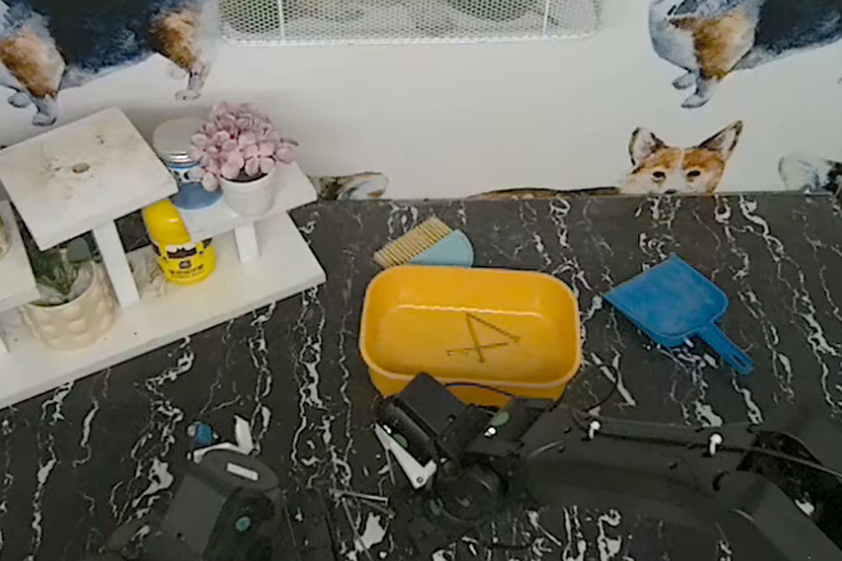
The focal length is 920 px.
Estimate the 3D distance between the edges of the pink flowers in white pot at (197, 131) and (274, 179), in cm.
9.4
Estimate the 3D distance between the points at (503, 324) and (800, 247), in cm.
42.0
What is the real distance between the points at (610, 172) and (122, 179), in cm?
66.1
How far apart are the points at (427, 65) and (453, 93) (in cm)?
5.2
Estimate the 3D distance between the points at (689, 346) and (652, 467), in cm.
54.1
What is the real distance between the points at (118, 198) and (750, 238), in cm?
79.9
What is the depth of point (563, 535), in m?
0.939
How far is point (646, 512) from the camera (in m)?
0.602
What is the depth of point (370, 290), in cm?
106.4
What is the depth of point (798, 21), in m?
1.082
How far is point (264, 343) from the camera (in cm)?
110.0
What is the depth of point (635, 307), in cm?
112.4
